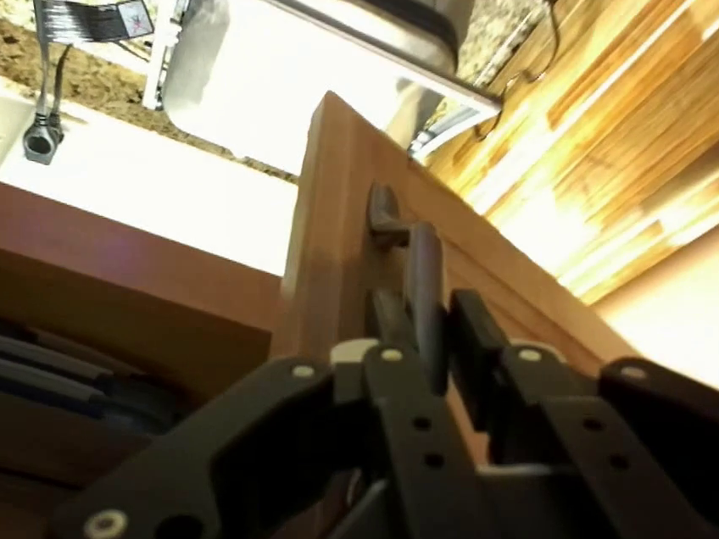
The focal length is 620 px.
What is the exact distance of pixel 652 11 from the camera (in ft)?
1.799

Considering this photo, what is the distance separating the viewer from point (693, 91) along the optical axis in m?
0.481

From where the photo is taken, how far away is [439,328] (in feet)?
0.516

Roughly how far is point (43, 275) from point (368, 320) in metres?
0.237

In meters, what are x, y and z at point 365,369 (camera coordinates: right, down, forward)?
(0.001, 0.020, 0.123)

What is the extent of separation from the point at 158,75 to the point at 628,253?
1.734 feet

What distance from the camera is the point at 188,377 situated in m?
0.392

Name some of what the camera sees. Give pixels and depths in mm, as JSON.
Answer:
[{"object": "held door", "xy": [328, 229], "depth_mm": 194}, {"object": "slim metal handle", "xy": [426, 272], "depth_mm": 169}]

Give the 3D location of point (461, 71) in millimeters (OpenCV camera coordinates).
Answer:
(129, -253, 810)

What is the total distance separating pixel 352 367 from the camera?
132mm

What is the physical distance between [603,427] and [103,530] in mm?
75

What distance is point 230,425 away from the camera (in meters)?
0.101

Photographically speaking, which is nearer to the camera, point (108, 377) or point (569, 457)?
point (569, 457)

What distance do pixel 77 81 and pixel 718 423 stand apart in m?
0.847

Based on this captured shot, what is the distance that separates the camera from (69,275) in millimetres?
320

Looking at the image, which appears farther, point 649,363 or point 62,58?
point 62,58

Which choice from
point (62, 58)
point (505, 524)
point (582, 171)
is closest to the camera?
point (505, 524)

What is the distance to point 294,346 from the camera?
0.163m
